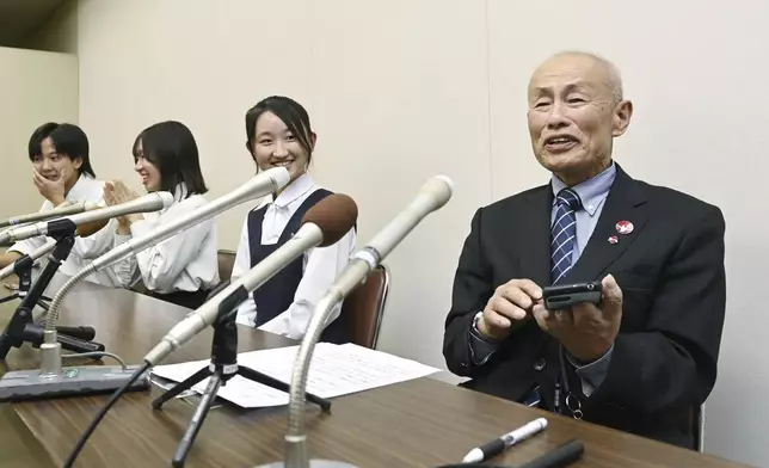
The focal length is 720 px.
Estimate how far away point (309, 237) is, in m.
0.593
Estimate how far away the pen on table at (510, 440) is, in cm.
72.2
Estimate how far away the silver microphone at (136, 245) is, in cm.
79.1
